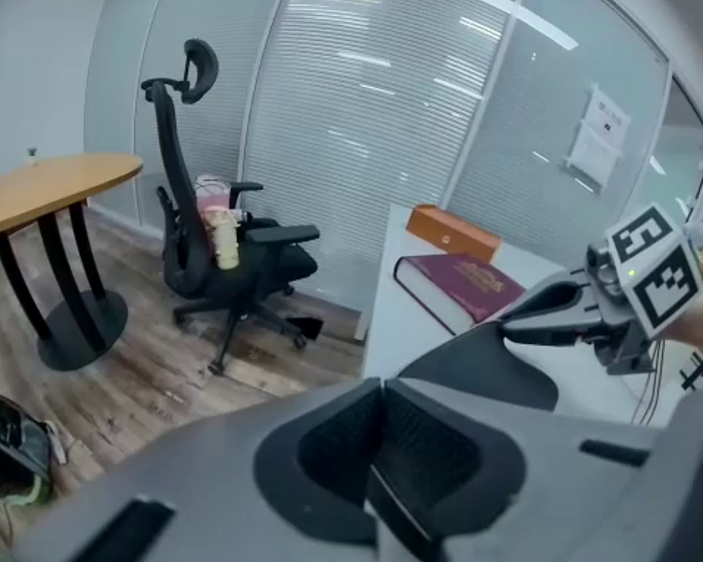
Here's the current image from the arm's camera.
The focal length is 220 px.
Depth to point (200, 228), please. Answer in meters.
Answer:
Its depth is about 0.600 meters.
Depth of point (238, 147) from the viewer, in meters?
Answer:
Roughly 1.052 meters.
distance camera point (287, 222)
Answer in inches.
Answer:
The depth is 48.3 inches.
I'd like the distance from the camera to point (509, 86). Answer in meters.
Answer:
I'd estimate 0.640 meters.
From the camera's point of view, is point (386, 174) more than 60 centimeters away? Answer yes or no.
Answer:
yes
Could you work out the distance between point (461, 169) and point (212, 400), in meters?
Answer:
1.464 meters
